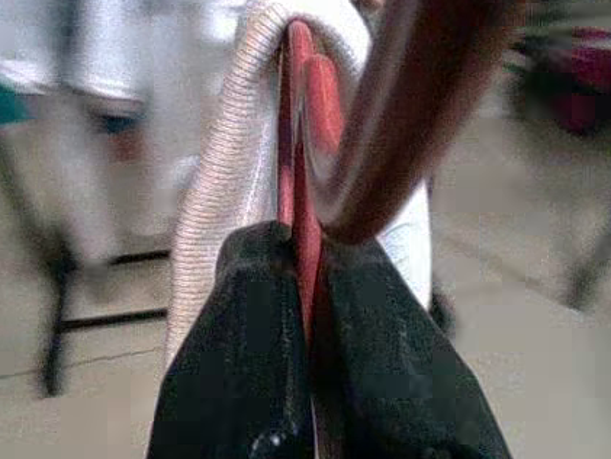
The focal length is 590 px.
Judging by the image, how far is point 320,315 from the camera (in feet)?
0.244

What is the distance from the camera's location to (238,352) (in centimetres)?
6.4

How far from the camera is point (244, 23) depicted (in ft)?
0.355

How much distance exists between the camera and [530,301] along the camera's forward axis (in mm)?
1037

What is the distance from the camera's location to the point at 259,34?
0.105 metres

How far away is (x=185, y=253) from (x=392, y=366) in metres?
0.064

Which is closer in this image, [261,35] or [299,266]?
[299,266]

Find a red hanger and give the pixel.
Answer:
(296,109)

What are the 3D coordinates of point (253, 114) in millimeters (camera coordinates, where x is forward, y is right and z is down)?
(108, -10, -22)

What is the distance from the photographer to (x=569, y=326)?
1004 mm

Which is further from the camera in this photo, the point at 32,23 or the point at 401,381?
the point at 32,23

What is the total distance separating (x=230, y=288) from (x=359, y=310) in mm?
15

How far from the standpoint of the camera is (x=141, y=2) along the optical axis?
1.914ft

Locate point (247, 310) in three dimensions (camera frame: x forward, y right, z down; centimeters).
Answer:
(6.7, -0.7, 0.9)

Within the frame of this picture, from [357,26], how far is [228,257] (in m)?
0.051

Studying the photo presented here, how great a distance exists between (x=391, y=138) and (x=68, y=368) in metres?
0.978

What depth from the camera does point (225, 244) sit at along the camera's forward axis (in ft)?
0.283

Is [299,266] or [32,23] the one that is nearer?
[299,266]
